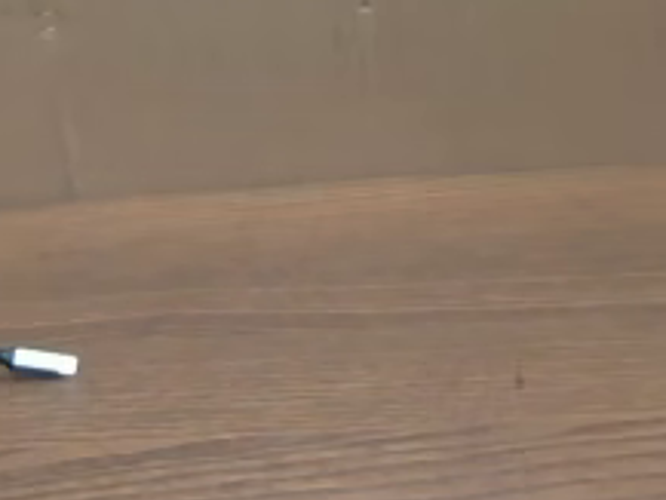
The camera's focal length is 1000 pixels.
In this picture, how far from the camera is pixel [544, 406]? I'd estimate 41.9 centimetres.
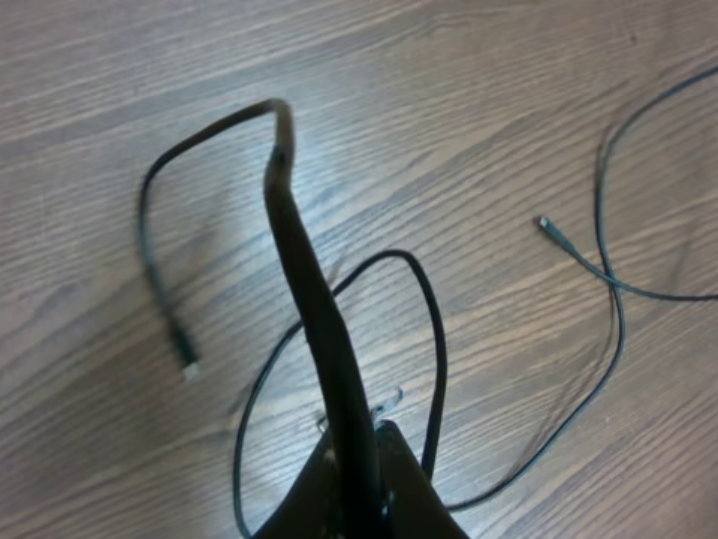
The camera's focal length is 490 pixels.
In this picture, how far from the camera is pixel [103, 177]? I'd estimate 31.1 centimetres.
